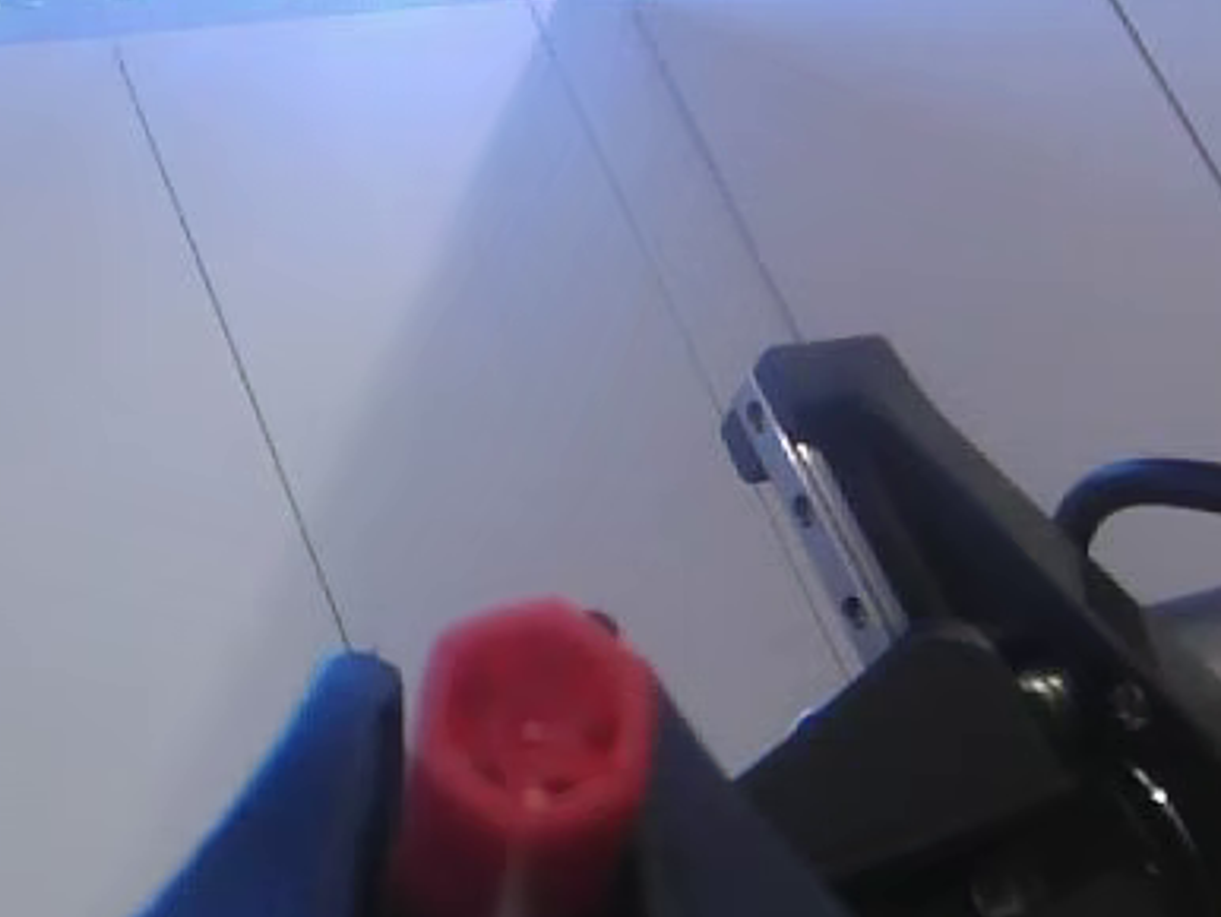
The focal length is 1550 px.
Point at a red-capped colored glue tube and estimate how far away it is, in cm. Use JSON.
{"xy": [529, 769], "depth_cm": 7.9}
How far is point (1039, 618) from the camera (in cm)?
18.0
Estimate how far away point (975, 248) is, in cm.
121.8
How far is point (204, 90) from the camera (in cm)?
123.0
